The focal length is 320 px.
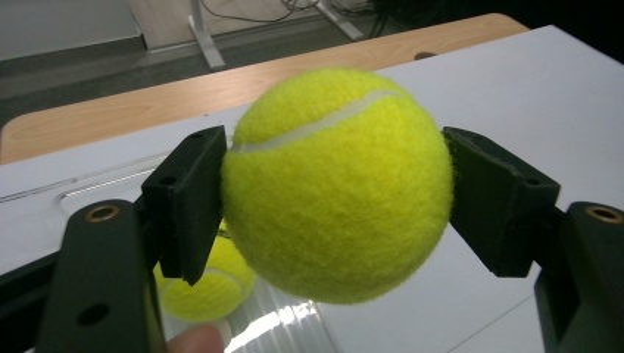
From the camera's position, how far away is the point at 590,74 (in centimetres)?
46.4

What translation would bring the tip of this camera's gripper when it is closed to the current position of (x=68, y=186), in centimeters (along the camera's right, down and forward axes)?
(-15.4, 1.0, 8.7)

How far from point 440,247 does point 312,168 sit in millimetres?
242

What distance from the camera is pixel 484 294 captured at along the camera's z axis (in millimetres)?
247

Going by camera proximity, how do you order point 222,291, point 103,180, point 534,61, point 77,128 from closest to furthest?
point 222,291 < point 103,180 < point 77,128 < point 534,61

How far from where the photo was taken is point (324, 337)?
0.711 ft

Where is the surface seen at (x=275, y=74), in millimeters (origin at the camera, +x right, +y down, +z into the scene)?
(-50, -142, 442)

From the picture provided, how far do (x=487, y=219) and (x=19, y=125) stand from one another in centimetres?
46.1

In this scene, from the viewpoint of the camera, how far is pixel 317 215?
0.205ft

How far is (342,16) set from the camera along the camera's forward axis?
194.8 centimetres

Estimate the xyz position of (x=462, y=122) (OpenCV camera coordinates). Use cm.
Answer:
(17.6, -6.3, 37.1)

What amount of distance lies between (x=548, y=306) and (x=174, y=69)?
1717mm

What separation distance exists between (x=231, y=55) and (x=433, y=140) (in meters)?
1.748

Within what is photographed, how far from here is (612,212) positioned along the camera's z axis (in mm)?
71

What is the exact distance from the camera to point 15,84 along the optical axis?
1366 millimetres

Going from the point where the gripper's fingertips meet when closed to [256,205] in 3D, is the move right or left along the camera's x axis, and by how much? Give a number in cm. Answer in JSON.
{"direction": "left", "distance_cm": 1.7}

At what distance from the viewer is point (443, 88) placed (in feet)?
1.343

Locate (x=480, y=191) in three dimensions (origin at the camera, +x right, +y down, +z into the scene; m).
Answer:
(0.045, 0.004, 0.086)

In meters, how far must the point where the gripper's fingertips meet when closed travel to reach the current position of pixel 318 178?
0.047

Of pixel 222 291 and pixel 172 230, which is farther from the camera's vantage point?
pixel 222 291

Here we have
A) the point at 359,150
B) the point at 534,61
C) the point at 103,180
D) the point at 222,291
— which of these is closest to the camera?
the point at 359,150

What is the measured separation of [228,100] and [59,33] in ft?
5.321

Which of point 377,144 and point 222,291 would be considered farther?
point 222,291

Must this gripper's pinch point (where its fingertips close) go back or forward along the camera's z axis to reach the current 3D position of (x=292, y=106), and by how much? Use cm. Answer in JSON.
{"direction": "back", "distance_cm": 4.0}

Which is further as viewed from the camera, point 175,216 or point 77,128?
point 77,128

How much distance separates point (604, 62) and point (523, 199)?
23.75 inches

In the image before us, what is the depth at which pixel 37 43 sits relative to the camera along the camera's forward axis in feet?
4.804
